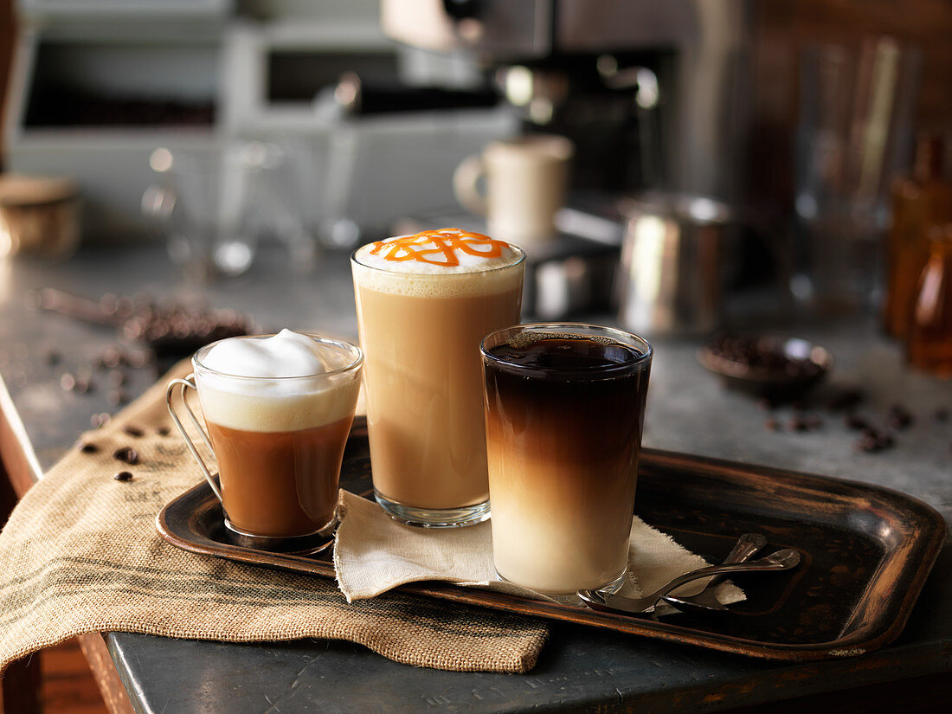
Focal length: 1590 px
How big is the antique metal tray at (705,516) along its longest side in cm? Just the number.
=> 38.6
How wide do my fingers need to spread to hold the glass mug with handle at (274,431) in cm? Just the number.
=> 10.4
Width across the stainless steel pitcher, please. [cm] Just the number.
=> 7.6
The linen napkin and the iced coffee glass at (431,365): which is the larger item?
=> linen napkin
In this picture, how far from the camera is the spoon at (653,598) in cm? Just the number.
=> 72.4
